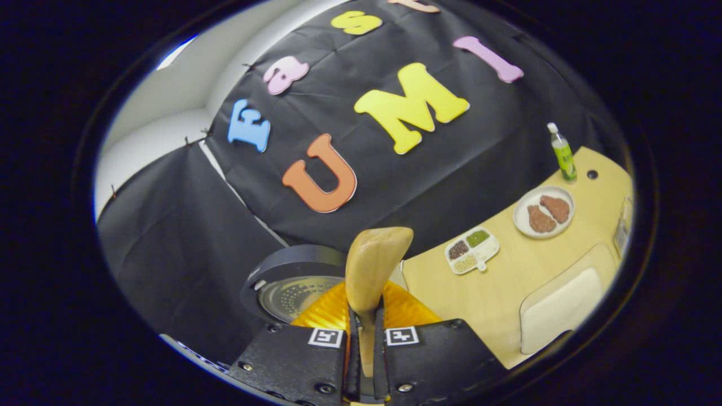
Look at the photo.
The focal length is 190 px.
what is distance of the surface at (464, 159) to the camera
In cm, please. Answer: 53.9
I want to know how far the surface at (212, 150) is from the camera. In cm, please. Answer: 72.3
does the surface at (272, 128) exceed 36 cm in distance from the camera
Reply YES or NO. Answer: YES.
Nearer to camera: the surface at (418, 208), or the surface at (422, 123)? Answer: surface at (422, 123)
